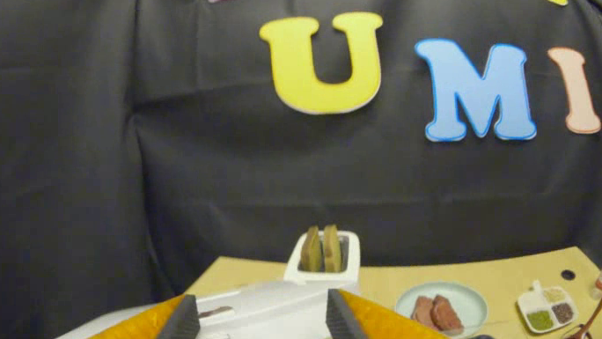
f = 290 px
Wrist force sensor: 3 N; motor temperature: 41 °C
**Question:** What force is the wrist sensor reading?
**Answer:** The wrist force sensor is reading 3 N.

**Question:** How far off is point (173,107) from whoever took this picture?
**Answer:** 86.3 centimeters.

**Question:** How far off is the white toaster at pixel (324,256) from whoever took this picture?
**Answer:** 52.1 centimeters.

**Question:** Which one is deeper in the image, point (312,248) or the wooden table at pixel (483,274)?
**Answer:** The wooden table at pixel (483,274).

**Question:** Which sits further from the lens, point (290,254) or point (490,128)?
**Answer:** Point (290,254).

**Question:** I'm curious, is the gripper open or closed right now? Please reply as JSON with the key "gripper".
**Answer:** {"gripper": "open"}

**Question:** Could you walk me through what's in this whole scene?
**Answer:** A light wooden table holds a white toaster with bread in it, a pale plate with pieces of brownish-pink food, and a small white divided dish with colourful contents. Behind it hangs a black cloth decorated with big colourful letters, including a yellow U and a blue M. Parts of the gripper, with orange and dark grey pieces, show along the bottom edge.

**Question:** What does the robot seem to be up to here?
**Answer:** It seems to be getting ready for a food preparation task, perhaps making a meal.

